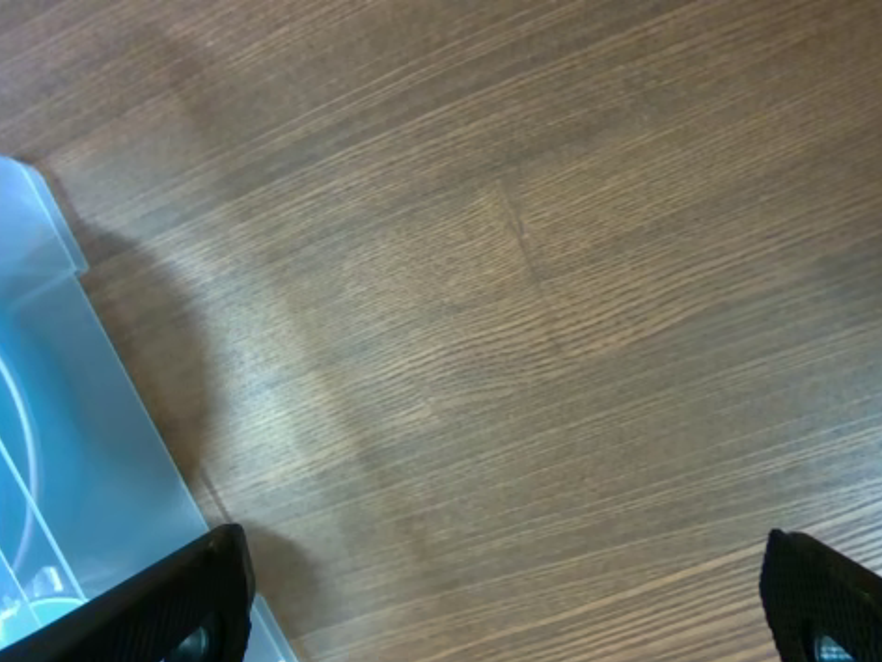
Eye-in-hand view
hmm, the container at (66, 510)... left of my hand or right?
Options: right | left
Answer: left
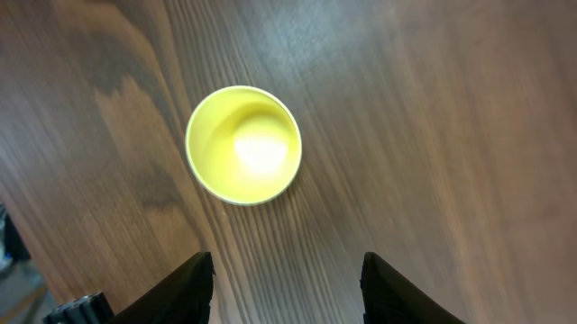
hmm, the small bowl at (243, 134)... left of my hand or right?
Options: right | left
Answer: left
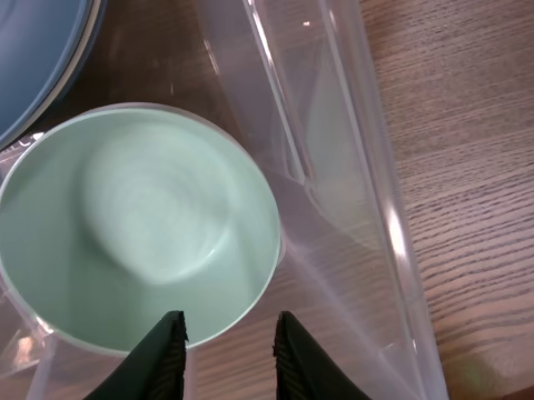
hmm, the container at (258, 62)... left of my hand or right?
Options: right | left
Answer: right
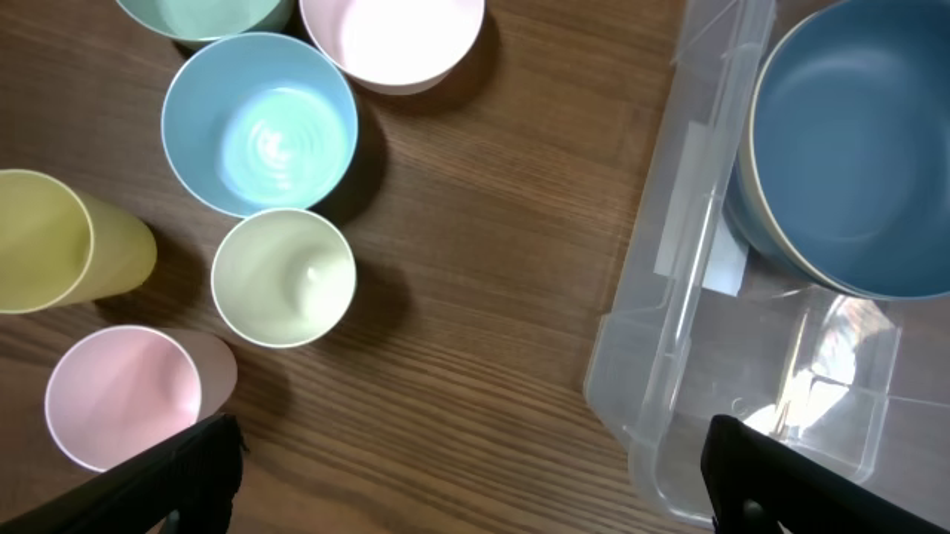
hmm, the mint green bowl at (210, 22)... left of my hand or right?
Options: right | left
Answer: left
